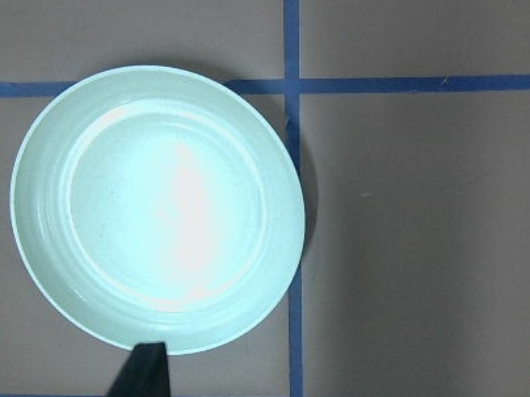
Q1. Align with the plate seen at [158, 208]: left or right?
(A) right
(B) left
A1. (B)

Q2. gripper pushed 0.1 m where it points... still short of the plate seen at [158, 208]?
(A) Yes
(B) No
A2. (A)

